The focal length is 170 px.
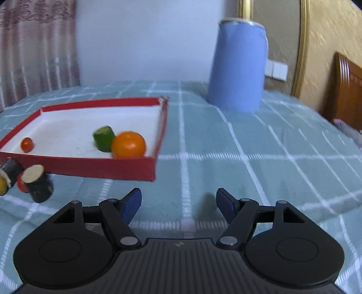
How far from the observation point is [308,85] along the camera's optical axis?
70.9cm

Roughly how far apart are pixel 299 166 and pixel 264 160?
6.4cm

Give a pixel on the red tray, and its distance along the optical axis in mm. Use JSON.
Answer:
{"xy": [78, 166], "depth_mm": 171}

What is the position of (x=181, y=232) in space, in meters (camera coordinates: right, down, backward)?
(0.002, 0.073, -0.136)

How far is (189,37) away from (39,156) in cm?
99.8

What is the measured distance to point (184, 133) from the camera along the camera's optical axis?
28.1cm

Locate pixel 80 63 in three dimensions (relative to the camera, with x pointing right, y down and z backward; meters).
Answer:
(-0.815, -0.711, -1.097)

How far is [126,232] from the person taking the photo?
6.1 centimetres

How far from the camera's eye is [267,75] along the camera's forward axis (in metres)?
0.748

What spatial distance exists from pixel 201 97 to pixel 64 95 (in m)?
0.489

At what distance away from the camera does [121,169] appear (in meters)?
0.175

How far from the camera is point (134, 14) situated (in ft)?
2.695

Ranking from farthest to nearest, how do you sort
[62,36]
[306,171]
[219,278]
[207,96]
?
[62,36] > [207,96] > [306,171] > [219,278]

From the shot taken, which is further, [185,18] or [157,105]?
[185,18]

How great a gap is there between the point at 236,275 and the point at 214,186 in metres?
0.148

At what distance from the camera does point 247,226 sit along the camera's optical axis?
6.5 centimetres

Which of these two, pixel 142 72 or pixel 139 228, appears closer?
pixel 139 228

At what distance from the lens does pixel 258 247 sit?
0.160 ft
